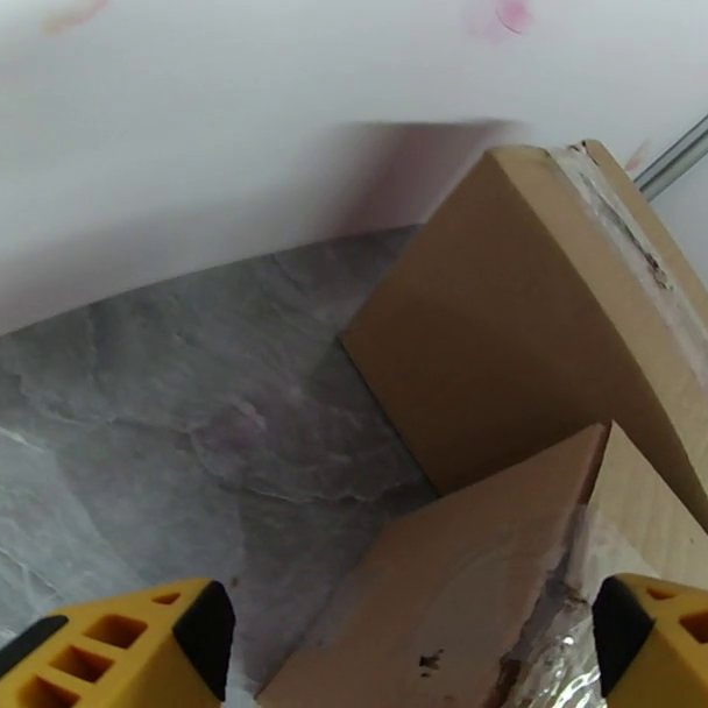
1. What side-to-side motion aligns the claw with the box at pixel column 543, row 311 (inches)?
Something like 2.0 in right.
